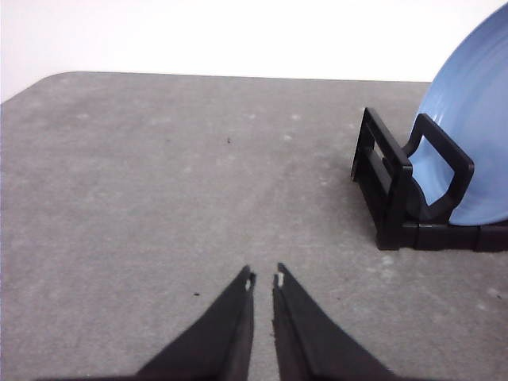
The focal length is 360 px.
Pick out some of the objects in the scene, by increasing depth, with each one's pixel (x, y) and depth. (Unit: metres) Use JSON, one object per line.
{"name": "black dish rack", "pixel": [399, 211], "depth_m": 0.286}
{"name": "blue plate", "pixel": [467, 98], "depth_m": 0.365}

